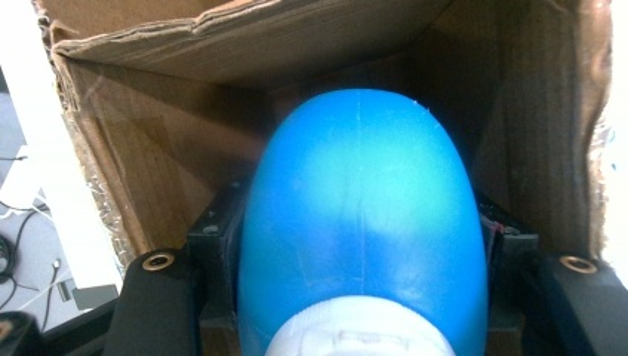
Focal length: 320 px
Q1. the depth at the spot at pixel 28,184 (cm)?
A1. About 101.1 cm.

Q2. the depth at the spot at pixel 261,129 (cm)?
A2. Estimated at 18.3 cm.

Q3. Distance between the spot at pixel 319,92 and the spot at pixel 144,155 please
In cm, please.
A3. Somewhere around 14.5 cm.

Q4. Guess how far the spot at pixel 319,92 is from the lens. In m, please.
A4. Its depth is about 0.210 m.

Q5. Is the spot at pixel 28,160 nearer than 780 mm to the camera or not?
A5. no

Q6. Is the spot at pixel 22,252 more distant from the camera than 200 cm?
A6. no

